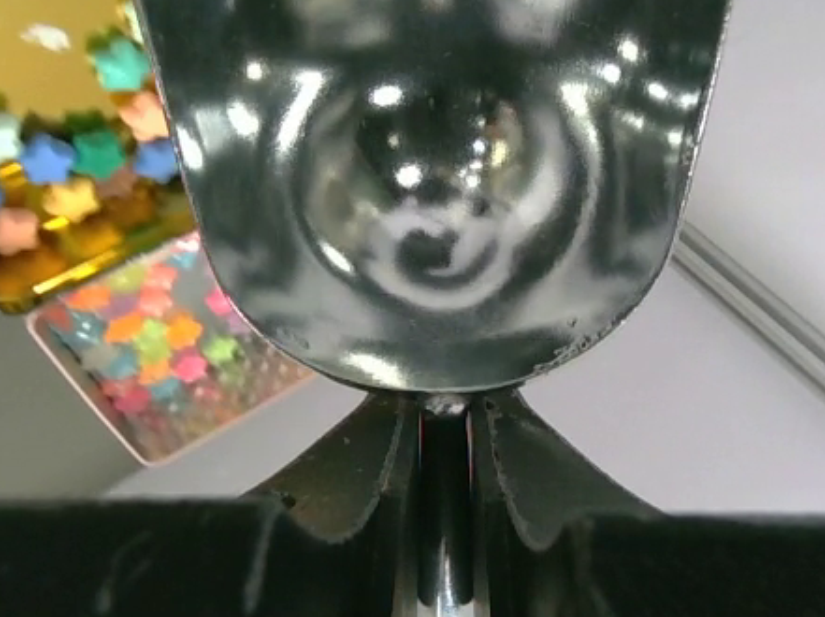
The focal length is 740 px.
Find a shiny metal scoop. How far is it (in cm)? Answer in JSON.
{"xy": [434, 19], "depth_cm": 8.0}
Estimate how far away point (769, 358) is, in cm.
60.8
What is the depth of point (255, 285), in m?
0.093
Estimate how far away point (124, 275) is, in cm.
39.4
